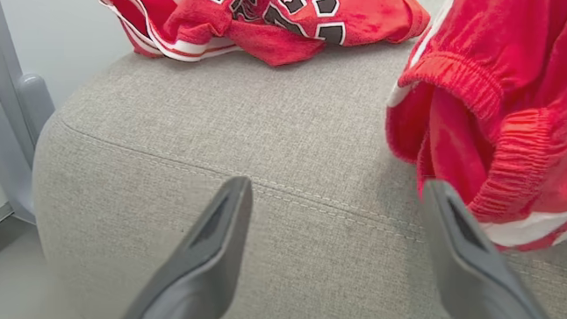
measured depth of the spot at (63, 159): 338 millimetres
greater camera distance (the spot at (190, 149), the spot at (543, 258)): the spot at (190, 149)
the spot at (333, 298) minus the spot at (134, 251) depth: -53 millimetres
